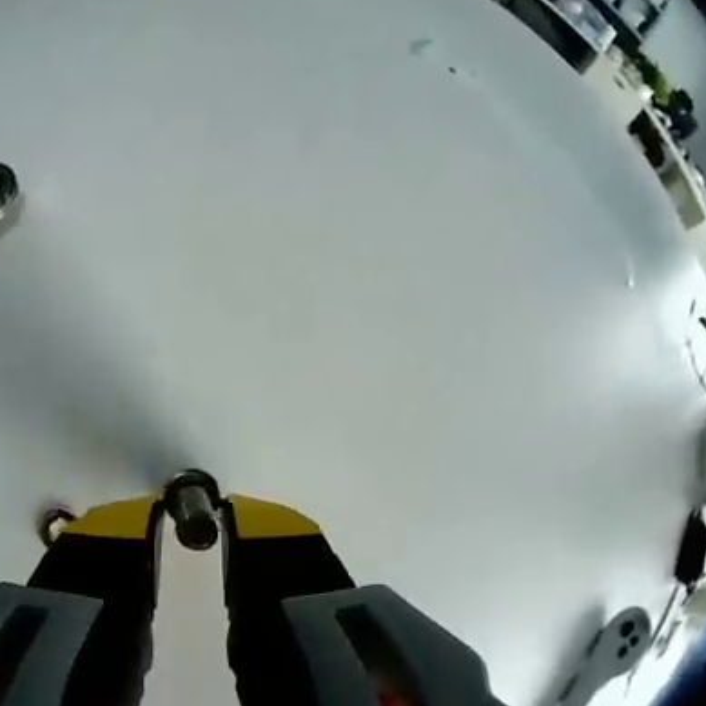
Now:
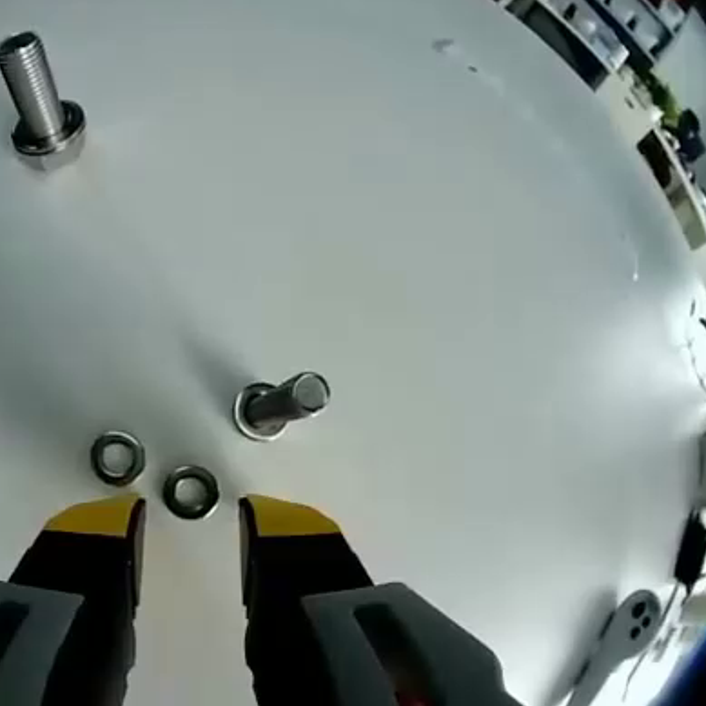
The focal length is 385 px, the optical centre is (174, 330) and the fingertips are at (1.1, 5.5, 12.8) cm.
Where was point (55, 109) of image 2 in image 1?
out of view
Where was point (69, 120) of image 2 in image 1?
[0, 188]
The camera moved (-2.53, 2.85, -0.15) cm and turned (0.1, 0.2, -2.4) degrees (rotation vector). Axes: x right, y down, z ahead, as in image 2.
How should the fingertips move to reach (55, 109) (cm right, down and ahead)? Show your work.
Match in image 1: out of view, so can't triangulate
Depth by eye ≈ 13.6 cm
Right of the camera ≈ -5.0 cm
Down from the camera ≈ -9.2 cm
Offset = (right, down, depth) − fingertips = (-5.0, -9.2, 13.6) − (1.1, 5.5, 12.8) = (-6.1, -14.7, 0.8) cm
Between the fingers? no
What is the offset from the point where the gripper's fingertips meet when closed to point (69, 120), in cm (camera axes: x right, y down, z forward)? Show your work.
Match in image 1: (0, 188)
Lens distortion: too large to triangulate
Depth by eye ≈ 14.8 cm
Right of the camera ≈ -4.6 cm
Down from the camera ≈ -9.3 cm
Offset = (right, down, depth) − fingertips = (-4.6, -9.3, 14.8) − (1.1, 5.5, 12.8) = (-5.7, -14.8, 2.0) cm
Between the fingers? no
